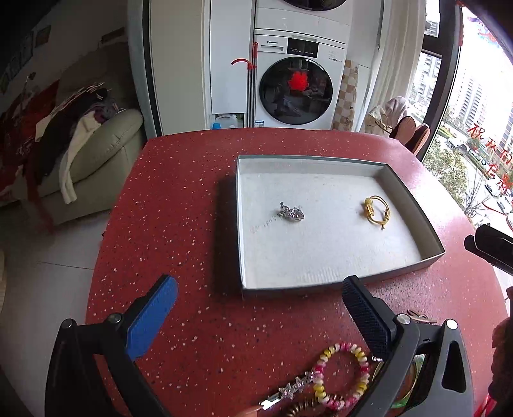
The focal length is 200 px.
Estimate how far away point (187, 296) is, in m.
0.19
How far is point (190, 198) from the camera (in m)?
0.28
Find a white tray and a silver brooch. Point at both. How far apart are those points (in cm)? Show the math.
White tray: pixel (335, 243), depth ~ 23.6 cm
Silver brooch: pixel (292, 215), depth ~ 25.6 cm
Offset in the image plane ~ 6.4 cm
Depth offset = 25.6 - 23.6 = 2.0 cm
Distance = sqrt(offset in the image plane**2 + depth offset**2) = sqrt(6.4**2 + 2.0**2) = 6.7 cm
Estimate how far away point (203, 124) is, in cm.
95.2
